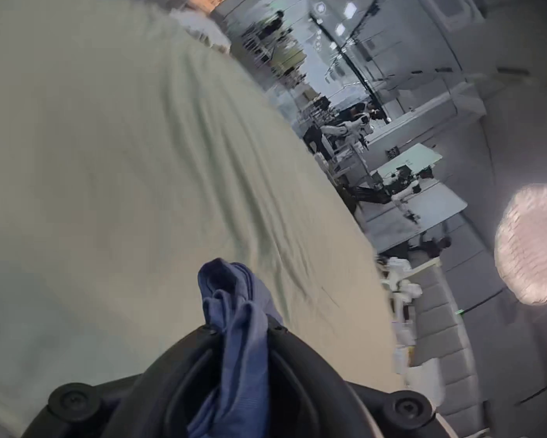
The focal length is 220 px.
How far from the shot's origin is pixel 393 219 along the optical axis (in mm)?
3284

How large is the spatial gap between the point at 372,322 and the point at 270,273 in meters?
0.510

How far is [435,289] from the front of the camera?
111.8cm

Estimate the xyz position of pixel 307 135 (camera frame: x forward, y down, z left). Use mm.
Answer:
(3869, -1521, -645)

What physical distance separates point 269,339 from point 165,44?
647mm

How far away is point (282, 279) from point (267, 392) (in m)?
0.258

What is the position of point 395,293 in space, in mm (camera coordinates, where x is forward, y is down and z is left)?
(1052, 393, -674)

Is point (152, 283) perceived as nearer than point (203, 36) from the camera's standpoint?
Yes

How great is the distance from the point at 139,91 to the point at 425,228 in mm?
3267

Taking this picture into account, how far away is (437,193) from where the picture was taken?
2893mm

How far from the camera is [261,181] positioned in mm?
429

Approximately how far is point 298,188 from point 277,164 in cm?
9.3

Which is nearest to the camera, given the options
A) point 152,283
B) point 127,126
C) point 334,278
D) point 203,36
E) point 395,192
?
point 152,283

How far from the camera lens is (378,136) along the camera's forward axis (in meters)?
5.322

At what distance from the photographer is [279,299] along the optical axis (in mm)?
293

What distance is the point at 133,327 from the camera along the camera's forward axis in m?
0.131

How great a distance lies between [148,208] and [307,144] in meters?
3.991

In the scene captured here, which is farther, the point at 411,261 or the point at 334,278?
the point at 411,261

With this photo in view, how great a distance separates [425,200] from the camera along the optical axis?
3.010 m

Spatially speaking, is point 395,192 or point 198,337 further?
point 395,192

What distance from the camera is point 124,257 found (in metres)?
0.153

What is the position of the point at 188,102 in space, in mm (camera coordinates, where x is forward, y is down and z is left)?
(350, -216, 150)

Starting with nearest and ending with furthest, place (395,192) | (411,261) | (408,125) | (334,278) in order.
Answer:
(334,278) < (395,192) < (411,261) < (408,125)
